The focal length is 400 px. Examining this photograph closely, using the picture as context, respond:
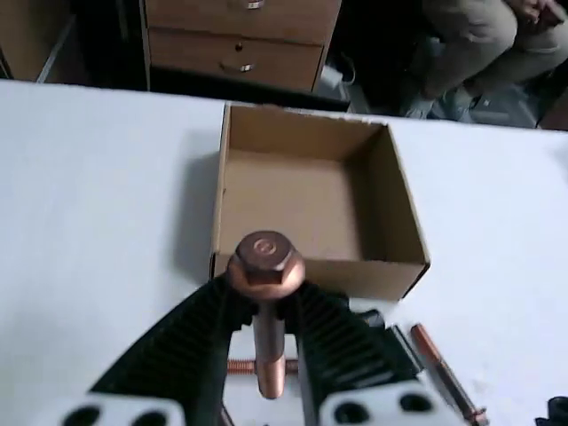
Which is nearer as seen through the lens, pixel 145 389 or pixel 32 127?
pixel 145 389

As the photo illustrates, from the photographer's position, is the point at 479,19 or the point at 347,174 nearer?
the point at 347,174

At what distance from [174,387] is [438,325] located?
275 millimetres

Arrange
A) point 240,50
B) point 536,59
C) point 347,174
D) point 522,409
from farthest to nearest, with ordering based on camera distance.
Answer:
point 536,59, point 240,50, point 347,174, point 522,409

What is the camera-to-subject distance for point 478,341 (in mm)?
309

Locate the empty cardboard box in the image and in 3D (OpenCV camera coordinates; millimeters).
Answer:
[394,209], at (92, -3, 334)

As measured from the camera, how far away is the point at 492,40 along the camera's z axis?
1.227m

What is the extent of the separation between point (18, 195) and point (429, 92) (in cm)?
146.9

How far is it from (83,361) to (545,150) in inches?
20.63

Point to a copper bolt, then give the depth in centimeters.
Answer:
(264,271), 11.2 centimeters

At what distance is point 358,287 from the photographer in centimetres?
29.7

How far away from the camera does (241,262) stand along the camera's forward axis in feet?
0.382

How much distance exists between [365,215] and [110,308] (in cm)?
22.1

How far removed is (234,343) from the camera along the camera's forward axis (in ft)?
0.897

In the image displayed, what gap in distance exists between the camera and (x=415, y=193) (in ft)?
1.311

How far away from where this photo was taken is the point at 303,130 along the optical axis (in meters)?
0.371

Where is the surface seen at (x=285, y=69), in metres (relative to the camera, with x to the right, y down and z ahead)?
(0.002, -0.429, 1.205)

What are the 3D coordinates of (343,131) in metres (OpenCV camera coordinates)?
(0.055, -0.076, 0.375)

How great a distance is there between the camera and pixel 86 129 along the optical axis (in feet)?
1.235
